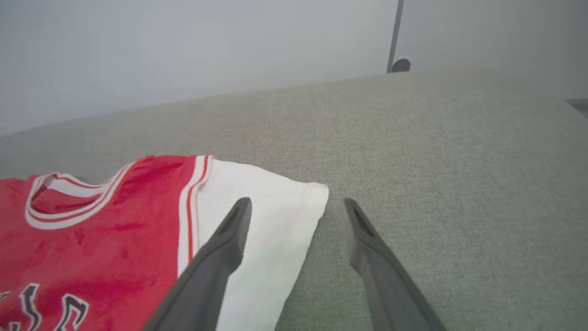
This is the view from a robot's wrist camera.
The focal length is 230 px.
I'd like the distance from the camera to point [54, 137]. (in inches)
It's roughly 13.5 in from the lens.
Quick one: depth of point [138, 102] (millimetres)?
Point [138, 102] sits about 527 mm away.
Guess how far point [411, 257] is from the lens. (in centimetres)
16.1 cm from the camera.
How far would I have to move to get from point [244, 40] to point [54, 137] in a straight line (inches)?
My estimate is 14.1 in.
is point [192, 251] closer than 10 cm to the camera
no
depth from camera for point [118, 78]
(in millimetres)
Point [118, 78] sits about 484 mm away.
